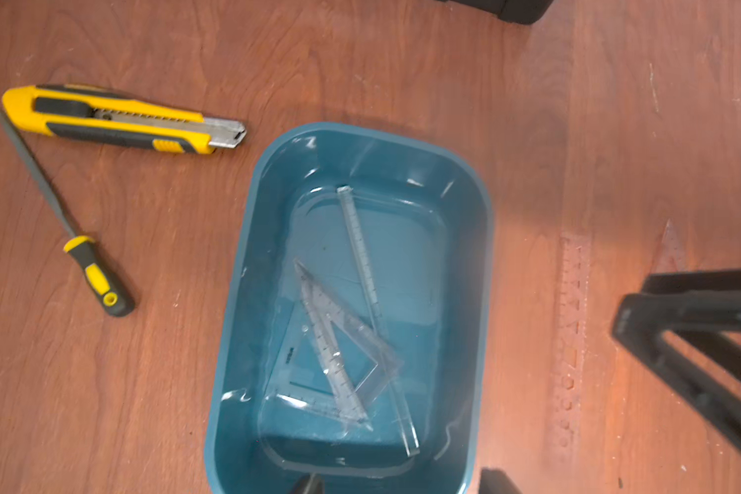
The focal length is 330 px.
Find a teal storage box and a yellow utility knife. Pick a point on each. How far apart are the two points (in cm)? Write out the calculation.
Teal storage box: pixel (423, 205), depth ≈ 29.7 cm
Yellow utility knife: pixel (83, 112), depth ≈ 24.3 cm
Difference across the image ≈ 25.7 cm
Depth difference = 29.7 - 24.3 = 5.4 cm
Straight-line distance = √(difference across the image² + depth difference²) = √(25.7² + 5.4²) = 26.3 cm
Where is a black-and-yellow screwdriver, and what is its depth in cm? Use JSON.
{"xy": [116, 300], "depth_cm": 23.9}
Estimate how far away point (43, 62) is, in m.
0.260
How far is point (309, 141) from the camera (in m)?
0.231
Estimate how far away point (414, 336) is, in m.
0.284
